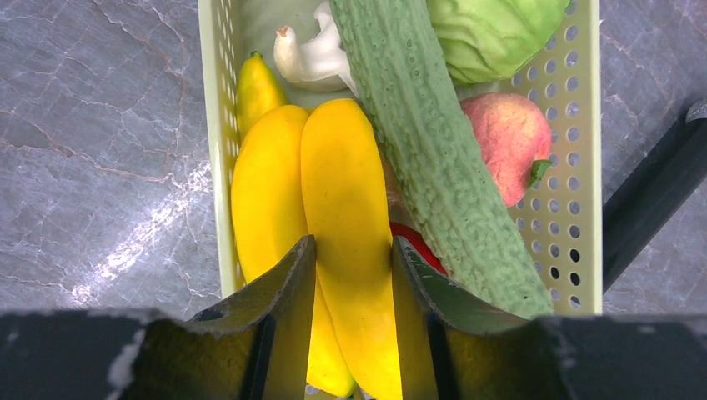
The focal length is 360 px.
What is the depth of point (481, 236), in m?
0.17
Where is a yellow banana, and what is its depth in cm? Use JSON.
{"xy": [266, 187], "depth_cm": 14.8}
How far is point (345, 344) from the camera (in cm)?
14.0
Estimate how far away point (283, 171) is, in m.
0.15
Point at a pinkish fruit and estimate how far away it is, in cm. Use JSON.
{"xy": [508, 122], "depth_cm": 20.0}
